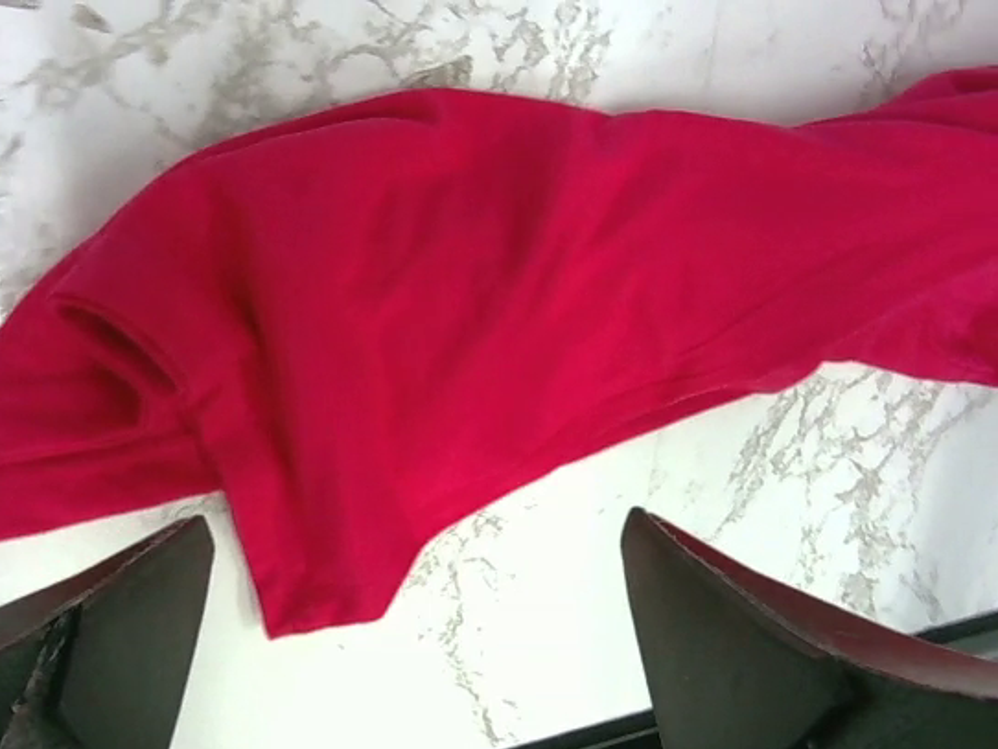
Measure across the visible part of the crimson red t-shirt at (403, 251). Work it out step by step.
Physical size: about 15.1 cm
Opposite edges: (348, 105), (496, 496)
Apparent size = sqrt((496 - 348)^2 + (496 - 105)^2) = 418 px
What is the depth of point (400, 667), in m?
0.32
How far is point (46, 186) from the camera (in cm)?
20.8
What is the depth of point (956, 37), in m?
0.31
